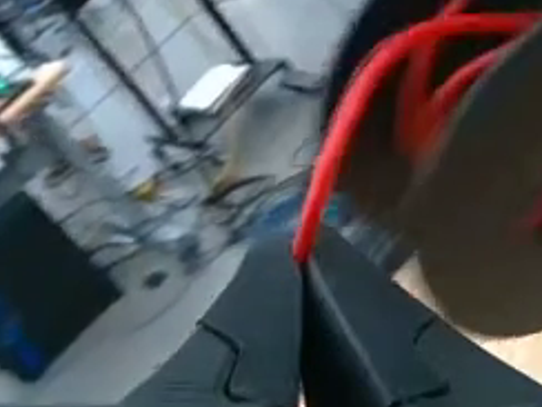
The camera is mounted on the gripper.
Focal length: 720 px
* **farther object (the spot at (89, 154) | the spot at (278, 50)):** the spot at (278, 50)
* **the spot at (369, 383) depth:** 0.2 ft
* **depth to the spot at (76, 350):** 8.2 ft
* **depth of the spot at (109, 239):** 9.4 ft
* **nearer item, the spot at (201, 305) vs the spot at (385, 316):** the spot at (385, 316)
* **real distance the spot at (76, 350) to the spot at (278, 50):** 5.4 ft
